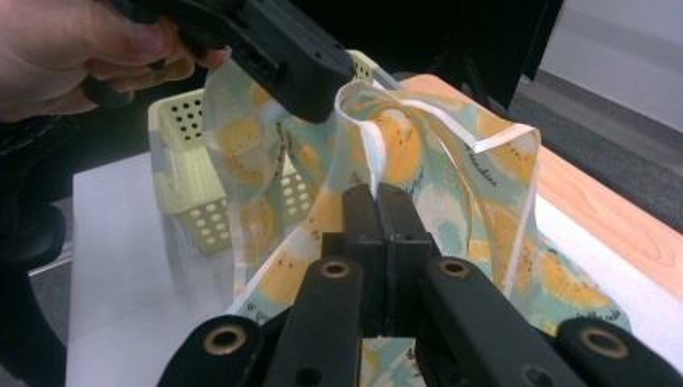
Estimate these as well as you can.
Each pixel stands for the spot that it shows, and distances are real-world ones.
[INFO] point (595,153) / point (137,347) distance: 5.4 ft.
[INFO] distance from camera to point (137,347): 1.0 ft.
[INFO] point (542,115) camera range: 5.2 ft.
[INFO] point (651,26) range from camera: 4.2 ft.
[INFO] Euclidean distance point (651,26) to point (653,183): 1.9 ft.
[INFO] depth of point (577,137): 4.8 ft.
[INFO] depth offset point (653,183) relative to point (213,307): 3.1 ft.
